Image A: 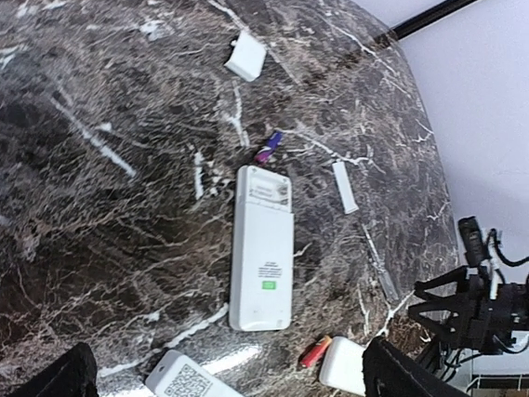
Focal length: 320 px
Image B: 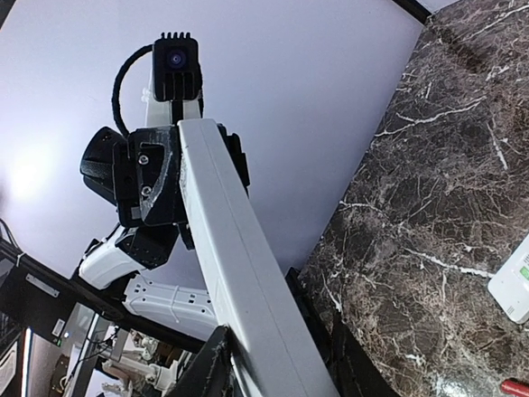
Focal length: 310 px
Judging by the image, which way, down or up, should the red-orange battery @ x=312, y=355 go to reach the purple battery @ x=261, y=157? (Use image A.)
Up.

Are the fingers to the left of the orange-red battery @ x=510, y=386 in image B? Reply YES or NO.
YES.

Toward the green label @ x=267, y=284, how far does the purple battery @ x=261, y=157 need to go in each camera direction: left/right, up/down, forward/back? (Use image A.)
Right 0 millimetres / down 105 millimetres / back 40 millimetres.

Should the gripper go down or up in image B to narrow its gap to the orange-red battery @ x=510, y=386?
Down.

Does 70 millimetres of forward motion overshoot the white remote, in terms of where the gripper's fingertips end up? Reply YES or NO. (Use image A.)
NO.

